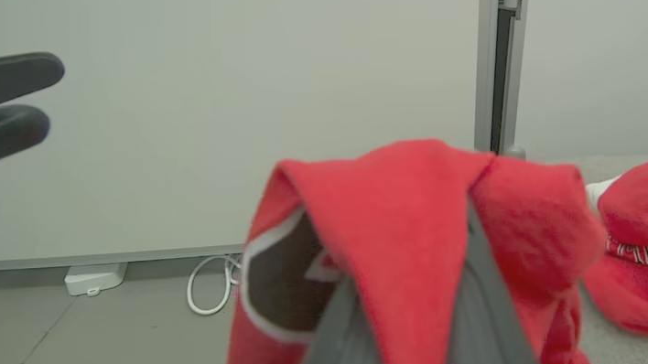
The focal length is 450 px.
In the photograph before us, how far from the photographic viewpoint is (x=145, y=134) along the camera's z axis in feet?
2.637

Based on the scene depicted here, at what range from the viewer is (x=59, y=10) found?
2.337ft

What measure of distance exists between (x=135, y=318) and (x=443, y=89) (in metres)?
0.669

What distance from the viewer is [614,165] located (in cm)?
45.9

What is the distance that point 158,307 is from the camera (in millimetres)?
906

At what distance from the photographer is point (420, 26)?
2.194 feet

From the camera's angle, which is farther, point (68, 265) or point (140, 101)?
point (68, 265)

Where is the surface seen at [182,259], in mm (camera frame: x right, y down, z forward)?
(-282, 156, 1021)

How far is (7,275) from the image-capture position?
105.0 cm

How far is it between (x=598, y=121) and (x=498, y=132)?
18.1cm

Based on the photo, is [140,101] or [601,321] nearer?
[601,321]

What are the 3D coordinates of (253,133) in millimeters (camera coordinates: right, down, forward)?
(-115, -82, 786)

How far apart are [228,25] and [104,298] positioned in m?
0.572

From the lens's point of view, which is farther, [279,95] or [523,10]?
[279,95]

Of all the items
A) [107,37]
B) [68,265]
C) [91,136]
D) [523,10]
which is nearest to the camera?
[523,10]

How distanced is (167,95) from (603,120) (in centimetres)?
73.4

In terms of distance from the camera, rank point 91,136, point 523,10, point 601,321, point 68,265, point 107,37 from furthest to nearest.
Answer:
point 68,265, point 91,136, point 107,37, point 523,10, point 601,321

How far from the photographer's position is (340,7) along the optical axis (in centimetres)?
66.8

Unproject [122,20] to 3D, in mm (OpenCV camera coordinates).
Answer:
(-292, -238, 711)

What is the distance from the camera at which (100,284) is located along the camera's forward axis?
0.969 m

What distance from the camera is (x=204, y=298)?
2.976ft

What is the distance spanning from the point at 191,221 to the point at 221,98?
0.249 m

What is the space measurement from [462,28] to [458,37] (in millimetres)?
16
